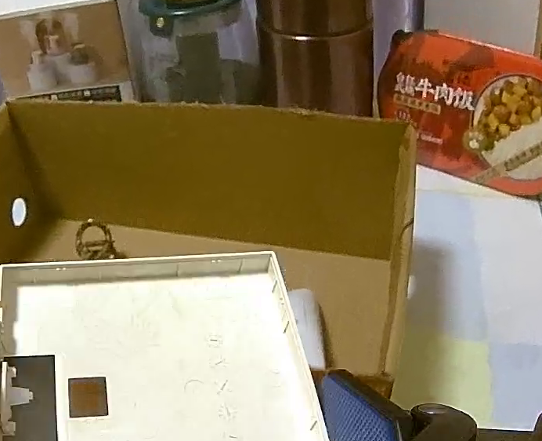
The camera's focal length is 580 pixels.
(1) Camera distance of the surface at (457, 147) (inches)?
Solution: Around 21.4 inches.
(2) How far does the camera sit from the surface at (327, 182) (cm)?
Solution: Around 43.5 centimeters.
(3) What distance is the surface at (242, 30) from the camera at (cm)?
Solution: Around 54.3 centimeters.
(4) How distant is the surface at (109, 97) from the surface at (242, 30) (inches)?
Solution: Around 5.8 inches.
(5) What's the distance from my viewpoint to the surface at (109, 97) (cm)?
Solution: Around 55.5 centimeters.
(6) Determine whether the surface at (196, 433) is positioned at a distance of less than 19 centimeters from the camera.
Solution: Yes.
